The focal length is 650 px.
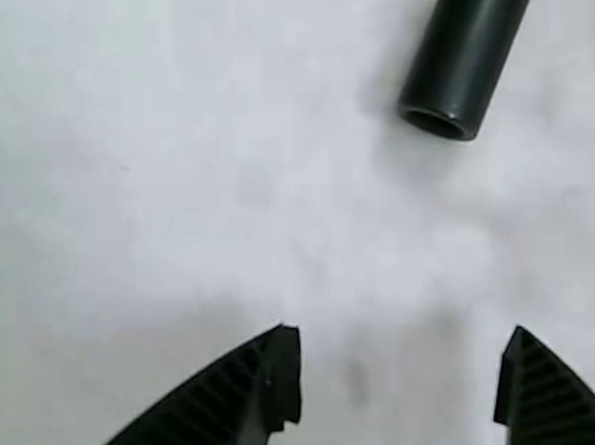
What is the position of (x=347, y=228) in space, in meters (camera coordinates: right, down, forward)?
(0.011, 0.001, 0.146)

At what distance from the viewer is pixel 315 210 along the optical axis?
14.8 centimetres

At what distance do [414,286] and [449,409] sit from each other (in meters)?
0.027

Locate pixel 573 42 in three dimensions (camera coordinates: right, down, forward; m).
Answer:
(0.060, -0.039, 0.143)

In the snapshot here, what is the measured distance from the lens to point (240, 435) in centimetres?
9.9

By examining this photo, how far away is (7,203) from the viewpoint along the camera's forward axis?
16.4 centimetres

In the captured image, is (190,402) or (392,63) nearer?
(190,402)

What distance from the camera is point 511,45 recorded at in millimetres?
133

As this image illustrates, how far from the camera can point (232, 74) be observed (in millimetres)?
158

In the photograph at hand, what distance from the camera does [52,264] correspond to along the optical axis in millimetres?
159

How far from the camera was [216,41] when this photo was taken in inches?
6.30

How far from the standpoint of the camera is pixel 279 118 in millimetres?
154

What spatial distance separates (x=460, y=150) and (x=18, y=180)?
0.349 feet

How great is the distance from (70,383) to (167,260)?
0.119 ft

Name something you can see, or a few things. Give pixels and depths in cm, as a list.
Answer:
- black sleeve (468,45): 12.9 cm

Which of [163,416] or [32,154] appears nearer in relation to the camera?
[163,416]

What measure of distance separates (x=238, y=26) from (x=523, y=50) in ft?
0.216

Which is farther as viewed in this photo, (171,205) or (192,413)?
(171,205)
